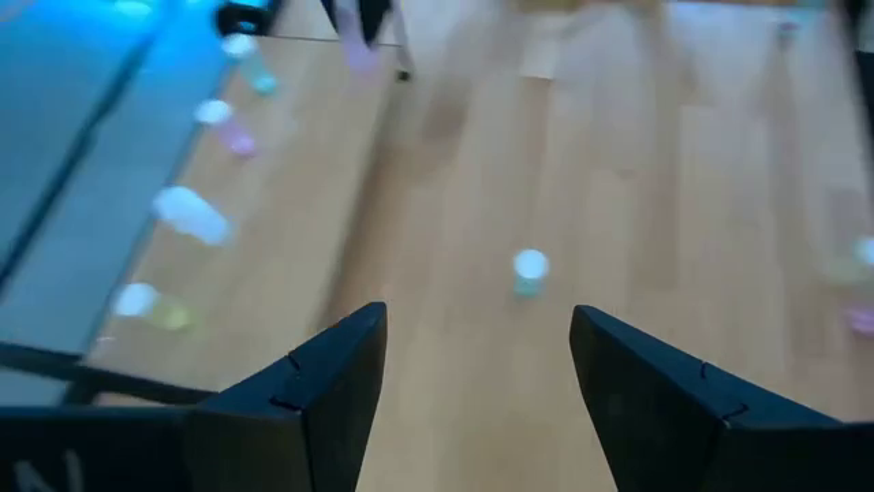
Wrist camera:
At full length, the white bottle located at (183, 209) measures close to 6.8 centimetres.
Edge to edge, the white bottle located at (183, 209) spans 3.6 centimetres.
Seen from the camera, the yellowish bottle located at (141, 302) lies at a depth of 34.1 centimetres.
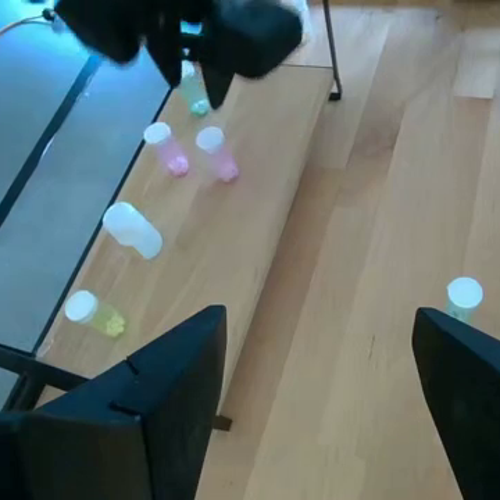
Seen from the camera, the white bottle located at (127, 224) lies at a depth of 41.0 centimetres.
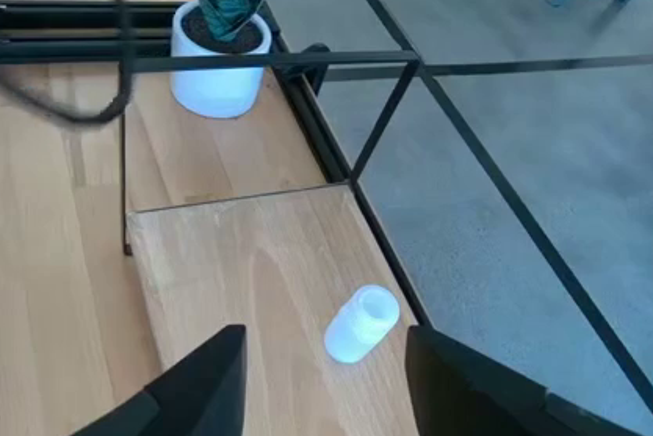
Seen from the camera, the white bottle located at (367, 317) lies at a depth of 32.1 centimetres.
